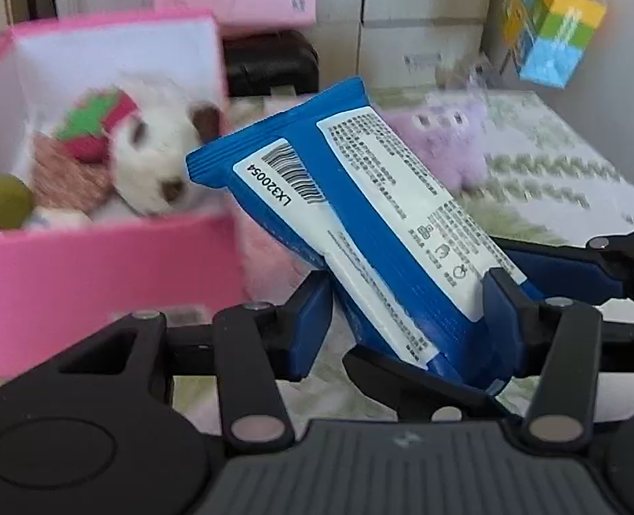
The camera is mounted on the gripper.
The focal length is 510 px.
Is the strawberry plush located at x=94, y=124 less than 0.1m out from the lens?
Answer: no
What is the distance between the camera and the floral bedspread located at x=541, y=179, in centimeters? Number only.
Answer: 41.8
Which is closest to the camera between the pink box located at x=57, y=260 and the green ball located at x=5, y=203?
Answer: pink box
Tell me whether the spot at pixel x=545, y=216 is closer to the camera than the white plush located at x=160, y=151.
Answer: no
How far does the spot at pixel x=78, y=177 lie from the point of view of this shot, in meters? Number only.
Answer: 0.349
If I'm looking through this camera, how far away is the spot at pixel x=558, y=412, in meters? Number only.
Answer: 0.064
